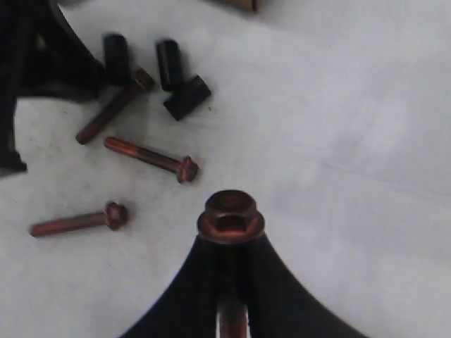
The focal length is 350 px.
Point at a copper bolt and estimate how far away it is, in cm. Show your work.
Position in the image: (115, 216)
Edges: (46, 222), (128, 215)
Apparent span = sqrt((128 - 46)^2 + (222 - 215)^2) = 82 px
Real span: about 6.2 cm
Distance = focal length * real span / apparent span = 350 * 6.2 / 82 = 26.5 cm
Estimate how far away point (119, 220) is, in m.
0.26
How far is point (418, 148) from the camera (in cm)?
25.5
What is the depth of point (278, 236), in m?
0.25
